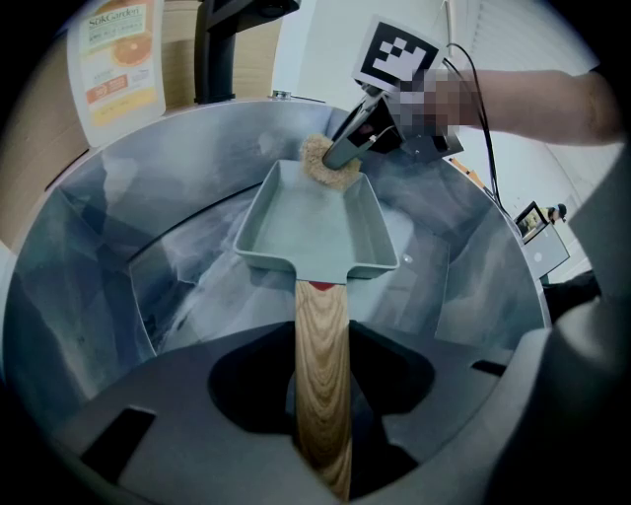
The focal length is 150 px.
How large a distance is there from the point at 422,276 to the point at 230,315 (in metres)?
0.24

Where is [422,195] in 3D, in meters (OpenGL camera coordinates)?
(0.188, 0.098, -0.228)

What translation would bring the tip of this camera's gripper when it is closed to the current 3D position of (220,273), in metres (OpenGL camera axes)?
(-0.112, 0.028, -0.031)

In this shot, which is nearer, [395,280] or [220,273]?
[220,273]

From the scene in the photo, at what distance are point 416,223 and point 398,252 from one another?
0.11 meters

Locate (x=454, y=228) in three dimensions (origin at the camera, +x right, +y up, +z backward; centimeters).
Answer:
(25.2, 4.0, -21.8)

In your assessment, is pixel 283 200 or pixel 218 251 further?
pixel 283 200

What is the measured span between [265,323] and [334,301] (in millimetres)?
68

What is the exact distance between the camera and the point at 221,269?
144 millimetres

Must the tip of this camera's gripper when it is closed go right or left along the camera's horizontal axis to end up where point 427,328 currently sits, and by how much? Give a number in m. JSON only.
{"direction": "right", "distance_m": 0.120}

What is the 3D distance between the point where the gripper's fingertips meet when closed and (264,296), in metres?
0.07

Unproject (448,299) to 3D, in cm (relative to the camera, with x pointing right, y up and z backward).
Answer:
(17.6, -6.7, -15.9)

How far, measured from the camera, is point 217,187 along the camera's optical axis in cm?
18.0

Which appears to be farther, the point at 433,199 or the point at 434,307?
the point at 433,199

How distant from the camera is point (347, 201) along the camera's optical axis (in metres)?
0.25

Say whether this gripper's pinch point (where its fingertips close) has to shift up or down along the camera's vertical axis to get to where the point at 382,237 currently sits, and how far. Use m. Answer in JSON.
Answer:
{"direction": "up", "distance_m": 0.069}

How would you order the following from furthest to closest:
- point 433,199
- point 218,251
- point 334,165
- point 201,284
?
point 433,199 → point 334,165 → point 218,251 → point 201,284

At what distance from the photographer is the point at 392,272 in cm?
17.8

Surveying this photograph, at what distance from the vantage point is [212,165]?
0.500 ft

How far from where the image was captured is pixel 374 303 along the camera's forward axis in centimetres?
15.1

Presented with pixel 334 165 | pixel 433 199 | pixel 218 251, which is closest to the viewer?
pixel 218 251

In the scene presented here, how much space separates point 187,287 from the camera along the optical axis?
12.4 cm

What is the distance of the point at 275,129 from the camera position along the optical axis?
0.605ft

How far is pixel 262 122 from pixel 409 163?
0.24 m

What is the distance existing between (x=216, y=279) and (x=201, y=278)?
0.70 inches

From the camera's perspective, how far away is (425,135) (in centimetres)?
11.4

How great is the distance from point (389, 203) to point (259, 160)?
0.25m
